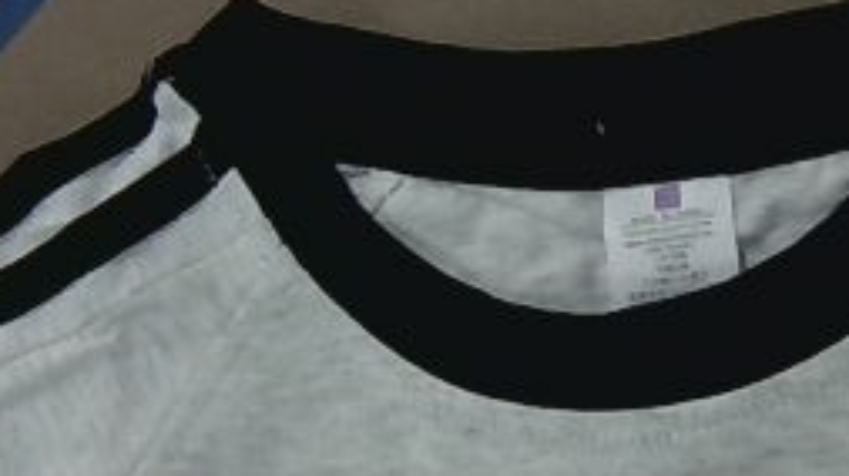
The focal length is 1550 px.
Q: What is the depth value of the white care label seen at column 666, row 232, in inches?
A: 12.1 inches, roughly.
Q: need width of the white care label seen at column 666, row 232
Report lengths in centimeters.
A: My estimate is 2.6 centimeters.
